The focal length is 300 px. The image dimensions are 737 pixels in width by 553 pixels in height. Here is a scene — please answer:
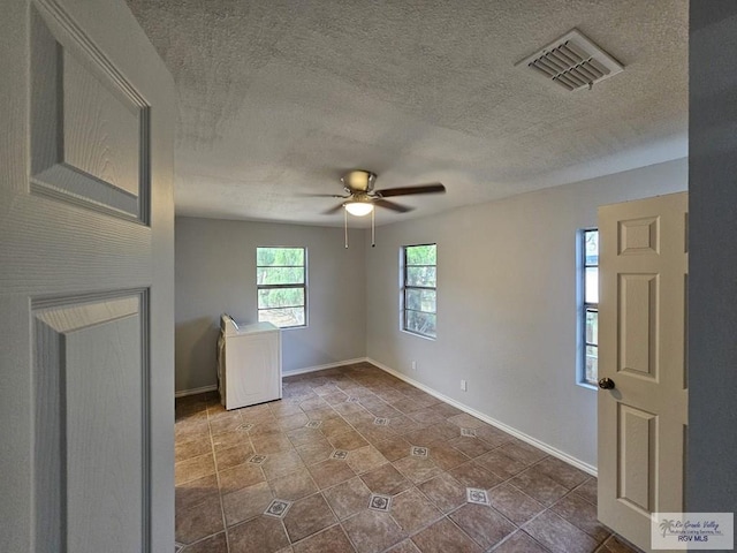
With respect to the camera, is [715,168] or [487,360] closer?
[715,168]

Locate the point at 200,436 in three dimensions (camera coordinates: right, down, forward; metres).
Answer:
(-1.61, 1.53, 2.87)

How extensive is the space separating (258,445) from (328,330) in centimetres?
231

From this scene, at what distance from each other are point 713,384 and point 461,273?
2.85 m

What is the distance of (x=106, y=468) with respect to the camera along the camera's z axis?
509 millimetres

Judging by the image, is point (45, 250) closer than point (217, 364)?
Yes

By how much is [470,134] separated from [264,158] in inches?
48.8

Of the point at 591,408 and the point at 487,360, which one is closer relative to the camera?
the point at 591,408

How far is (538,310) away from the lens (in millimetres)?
2650

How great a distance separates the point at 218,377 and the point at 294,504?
2.36 metres

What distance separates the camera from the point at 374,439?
9.09 feet

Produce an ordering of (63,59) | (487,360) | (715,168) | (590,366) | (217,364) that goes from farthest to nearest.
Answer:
(217,364), (487,360), (590,366), (715,168), (63,59)

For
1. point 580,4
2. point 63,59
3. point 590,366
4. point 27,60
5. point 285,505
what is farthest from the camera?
point 590,366

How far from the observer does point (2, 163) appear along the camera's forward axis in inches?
13.1

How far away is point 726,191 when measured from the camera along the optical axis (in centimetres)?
59

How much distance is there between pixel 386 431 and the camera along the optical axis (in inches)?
115

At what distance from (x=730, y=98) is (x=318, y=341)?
4695 mm

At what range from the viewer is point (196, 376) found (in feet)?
12.9

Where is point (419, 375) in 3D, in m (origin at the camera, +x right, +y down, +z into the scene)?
(0.70, 1.34, 4.06)

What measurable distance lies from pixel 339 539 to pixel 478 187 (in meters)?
2.67

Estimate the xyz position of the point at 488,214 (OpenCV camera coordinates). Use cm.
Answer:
(123, -63, 306)

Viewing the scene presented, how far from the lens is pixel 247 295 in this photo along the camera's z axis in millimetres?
4273

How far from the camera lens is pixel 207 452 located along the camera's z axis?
2.61 m
